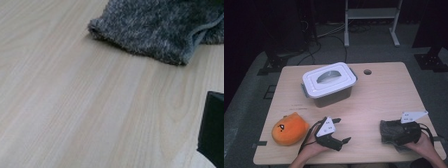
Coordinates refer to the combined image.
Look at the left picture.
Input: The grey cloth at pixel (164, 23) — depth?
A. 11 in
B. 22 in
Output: A
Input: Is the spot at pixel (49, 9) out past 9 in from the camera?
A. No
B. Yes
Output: B
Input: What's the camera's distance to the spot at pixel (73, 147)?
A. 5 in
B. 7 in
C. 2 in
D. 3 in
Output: B
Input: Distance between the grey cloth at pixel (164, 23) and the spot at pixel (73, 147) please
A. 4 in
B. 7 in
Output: B
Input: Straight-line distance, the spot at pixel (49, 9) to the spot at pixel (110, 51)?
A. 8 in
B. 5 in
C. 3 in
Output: B
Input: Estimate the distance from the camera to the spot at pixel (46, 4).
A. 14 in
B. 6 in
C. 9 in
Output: A
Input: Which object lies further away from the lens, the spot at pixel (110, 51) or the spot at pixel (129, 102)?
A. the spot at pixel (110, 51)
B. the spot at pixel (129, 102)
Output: A
